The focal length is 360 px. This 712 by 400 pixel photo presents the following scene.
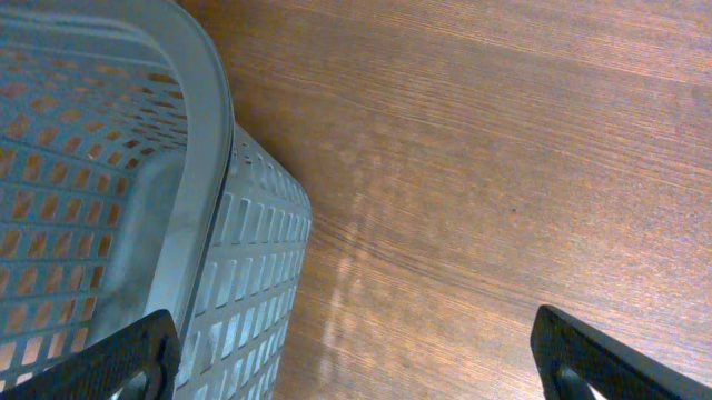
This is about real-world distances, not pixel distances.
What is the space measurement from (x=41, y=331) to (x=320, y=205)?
304 mm

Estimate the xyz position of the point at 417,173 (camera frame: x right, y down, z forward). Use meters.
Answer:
(0.067, -0.030, 0.404)

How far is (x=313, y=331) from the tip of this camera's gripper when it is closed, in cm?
33.2

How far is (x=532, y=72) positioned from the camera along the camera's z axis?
15.51 inches

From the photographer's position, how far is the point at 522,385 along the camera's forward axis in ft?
1.172

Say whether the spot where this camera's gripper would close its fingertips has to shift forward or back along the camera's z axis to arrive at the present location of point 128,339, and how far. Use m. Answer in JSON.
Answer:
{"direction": "back", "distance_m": 0.018}

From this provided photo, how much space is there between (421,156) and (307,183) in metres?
0.135

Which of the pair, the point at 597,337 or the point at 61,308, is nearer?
the point at 597,337

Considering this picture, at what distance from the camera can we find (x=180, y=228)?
0.499 ft

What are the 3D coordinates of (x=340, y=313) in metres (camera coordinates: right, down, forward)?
(-0.019, 0.125, 0.401)

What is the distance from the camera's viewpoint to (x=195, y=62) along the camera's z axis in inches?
6.22

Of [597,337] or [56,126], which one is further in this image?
[56,126]

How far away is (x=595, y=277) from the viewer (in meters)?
0.356

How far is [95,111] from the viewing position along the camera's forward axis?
0.318 m

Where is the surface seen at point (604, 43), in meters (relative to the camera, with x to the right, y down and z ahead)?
(0.264, -0.169, 0.383)

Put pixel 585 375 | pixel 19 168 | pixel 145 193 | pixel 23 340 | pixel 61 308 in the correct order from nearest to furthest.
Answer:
pixel 585 375 < pixel 19 168 < pixel 23 340 < pixel 61 308 < pixel 145 193

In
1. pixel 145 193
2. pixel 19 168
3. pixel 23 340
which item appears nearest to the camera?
pixel 19 168

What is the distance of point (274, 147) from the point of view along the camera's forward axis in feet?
1.448

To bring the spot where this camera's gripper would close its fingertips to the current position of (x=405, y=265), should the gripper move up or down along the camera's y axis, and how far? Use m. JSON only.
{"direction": "down", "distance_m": 0.036}

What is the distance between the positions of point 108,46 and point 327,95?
0.862ft

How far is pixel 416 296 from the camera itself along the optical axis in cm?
38.8

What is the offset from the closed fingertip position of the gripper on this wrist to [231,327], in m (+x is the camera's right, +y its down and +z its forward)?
(-0.082, 0.049, 0.141)

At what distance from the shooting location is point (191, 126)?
155 millimetres

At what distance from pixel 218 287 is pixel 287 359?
24.1cm

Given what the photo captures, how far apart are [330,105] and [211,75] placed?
0.944ft

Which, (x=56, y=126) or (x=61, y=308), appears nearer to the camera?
(x=56, y=126)

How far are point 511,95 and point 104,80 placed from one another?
37.8 centimetres
